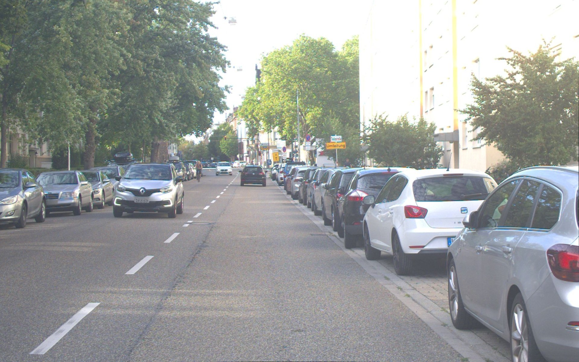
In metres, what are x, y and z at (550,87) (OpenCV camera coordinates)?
(7.59, -2.57, 29.81)

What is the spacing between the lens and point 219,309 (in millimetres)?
10900

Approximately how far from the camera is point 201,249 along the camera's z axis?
18.6 metres

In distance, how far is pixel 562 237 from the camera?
637 cm

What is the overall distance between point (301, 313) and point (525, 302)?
4325 mm

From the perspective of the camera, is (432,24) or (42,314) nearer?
(42,314)

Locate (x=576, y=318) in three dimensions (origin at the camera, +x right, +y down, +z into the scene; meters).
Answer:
(1.67, 0.81, 5.96)

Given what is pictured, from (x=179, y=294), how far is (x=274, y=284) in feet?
5.06

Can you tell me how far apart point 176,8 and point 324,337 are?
196ft

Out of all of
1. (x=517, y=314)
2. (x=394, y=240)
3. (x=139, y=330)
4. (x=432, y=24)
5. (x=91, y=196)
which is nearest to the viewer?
(x=517, y=314)

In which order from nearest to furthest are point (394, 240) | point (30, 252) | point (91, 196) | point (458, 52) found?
1. point (394, 240)
2. point (30, 252)
3. point (91, 196)
4. point (458, 52)

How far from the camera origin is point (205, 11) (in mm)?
69558

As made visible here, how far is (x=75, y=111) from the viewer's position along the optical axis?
4351 centimetres

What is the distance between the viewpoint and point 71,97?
43290 millimetres

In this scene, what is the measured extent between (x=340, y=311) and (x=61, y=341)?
3162 mm

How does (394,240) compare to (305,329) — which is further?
(394,240)

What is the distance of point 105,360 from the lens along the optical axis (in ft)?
26.6

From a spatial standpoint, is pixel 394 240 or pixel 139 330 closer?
pixel 139 330

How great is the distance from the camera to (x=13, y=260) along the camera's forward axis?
1578 cm

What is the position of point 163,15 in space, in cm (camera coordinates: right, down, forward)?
(-807, -1046, 6734)

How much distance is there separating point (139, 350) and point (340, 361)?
1689 millimetres

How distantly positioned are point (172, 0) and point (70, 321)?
5750 cm

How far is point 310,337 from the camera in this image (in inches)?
364
